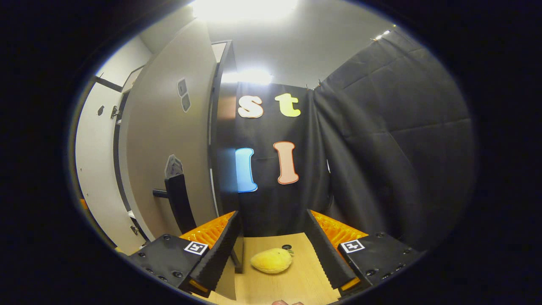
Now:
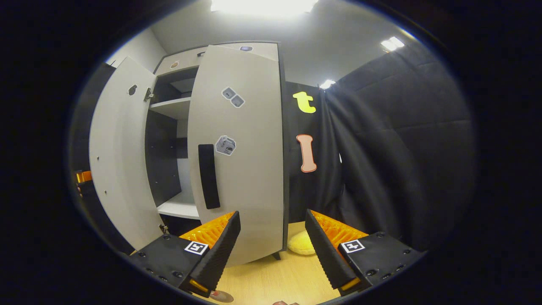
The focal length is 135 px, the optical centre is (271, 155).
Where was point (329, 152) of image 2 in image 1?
[316, 160]
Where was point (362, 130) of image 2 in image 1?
[351, 134]
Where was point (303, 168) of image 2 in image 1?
[281, 180]
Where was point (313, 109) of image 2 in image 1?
[297, 112]
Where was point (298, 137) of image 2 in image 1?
[275, 145]
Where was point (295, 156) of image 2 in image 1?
[271, 167]
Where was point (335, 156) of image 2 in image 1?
[323, 164]
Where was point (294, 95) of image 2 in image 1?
[277, 98]
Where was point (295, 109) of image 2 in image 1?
[276, 113]
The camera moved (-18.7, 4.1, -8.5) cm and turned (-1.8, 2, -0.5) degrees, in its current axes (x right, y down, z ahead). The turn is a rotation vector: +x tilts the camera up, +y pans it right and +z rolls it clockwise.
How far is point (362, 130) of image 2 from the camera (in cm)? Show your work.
Match in image 1: (351, 134)
Lens distortion: too large to triangulate
Estimated depth ≈ 76.3 cm
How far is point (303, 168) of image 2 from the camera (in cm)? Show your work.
Match in image 1: (281, 180)
Lens distortion: small
With the camera's turn undone = (281, 180) rotated by (1.8, -2, 0.5) degrees = (276, 176)
Shift in x = 276 - 303 = -27 px
Pixels from centre = 276 - 271 = 5 px
Depth = (focal length × move right - pixels from centre × move ahead) / shift = (135 × (-18.7) - 5 × (-8.5)) / (-27) = (-2524.5 - (-42.5)) / (-27) = -2482 / (-27) = 91.9 cm
